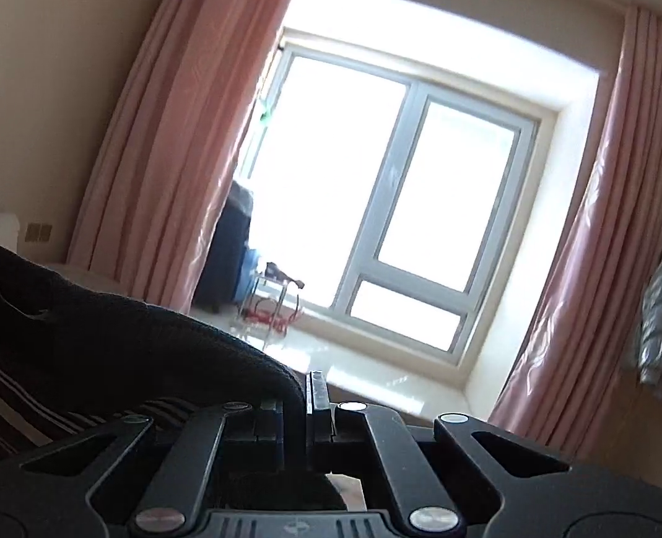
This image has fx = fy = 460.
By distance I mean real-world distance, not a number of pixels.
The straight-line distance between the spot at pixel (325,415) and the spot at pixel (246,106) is 2.00 m.
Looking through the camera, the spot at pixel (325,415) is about 0.10 m away.
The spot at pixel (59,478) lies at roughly 0.06 m from the camera.
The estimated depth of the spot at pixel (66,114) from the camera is 1.77 m.
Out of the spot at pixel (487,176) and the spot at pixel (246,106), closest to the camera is the spot at pixel (246,106).
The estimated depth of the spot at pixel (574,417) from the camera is 1.74 m.
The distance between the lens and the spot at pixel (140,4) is 1.92 m.
